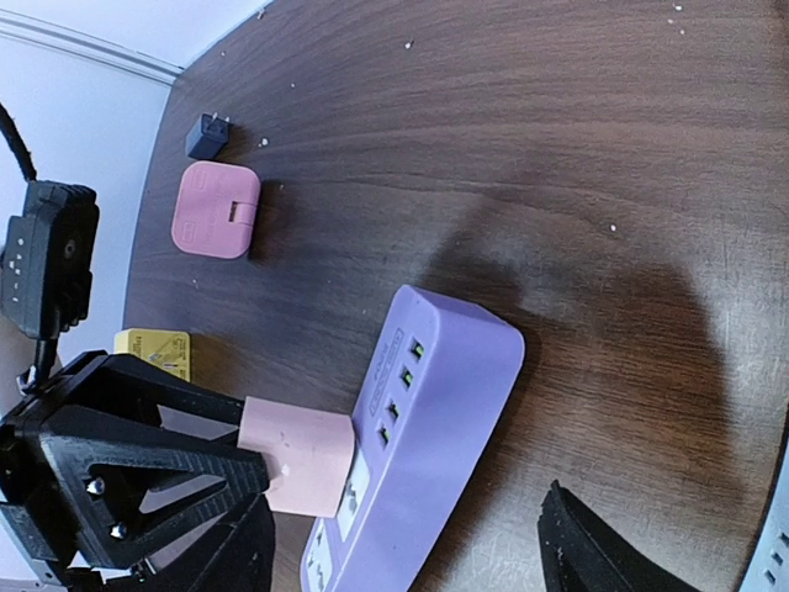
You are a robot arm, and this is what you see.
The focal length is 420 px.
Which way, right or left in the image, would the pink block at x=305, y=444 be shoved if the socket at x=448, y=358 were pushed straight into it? Left
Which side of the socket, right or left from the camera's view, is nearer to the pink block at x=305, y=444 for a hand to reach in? Left
